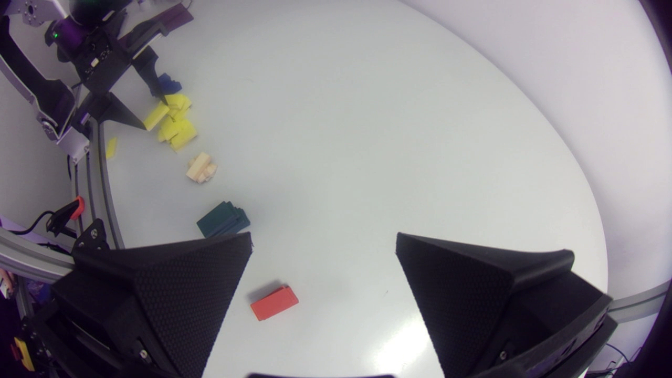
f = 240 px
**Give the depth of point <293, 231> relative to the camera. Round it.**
approx. 0.28 m

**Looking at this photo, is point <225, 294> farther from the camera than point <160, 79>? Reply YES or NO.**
NO

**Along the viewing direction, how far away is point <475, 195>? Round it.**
approx. 0.31 m

